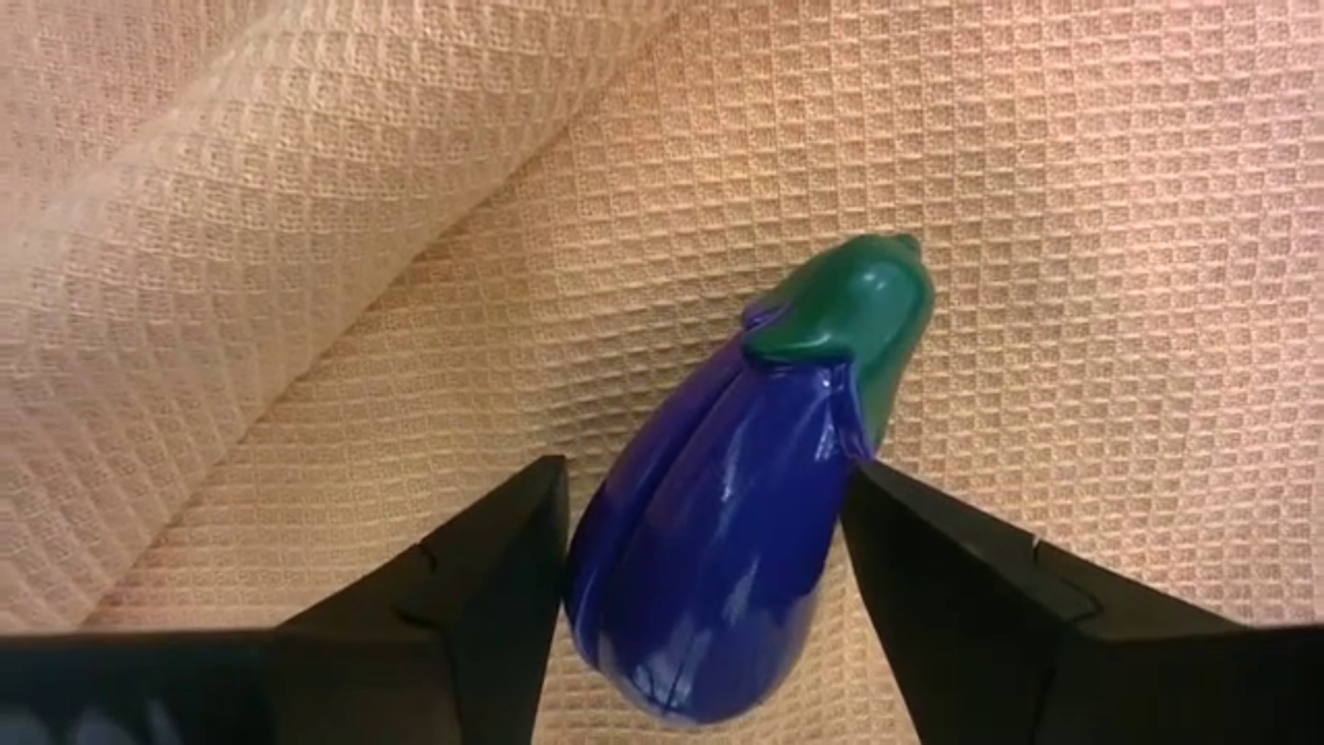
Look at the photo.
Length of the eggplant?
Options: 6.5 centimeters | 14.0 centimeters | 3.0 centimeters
6.5 centimeters

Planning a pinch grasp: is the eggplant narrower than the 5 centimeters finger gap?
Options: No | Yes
Yes

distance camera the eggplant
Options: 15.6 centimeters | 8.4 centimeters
8.4 centimeters

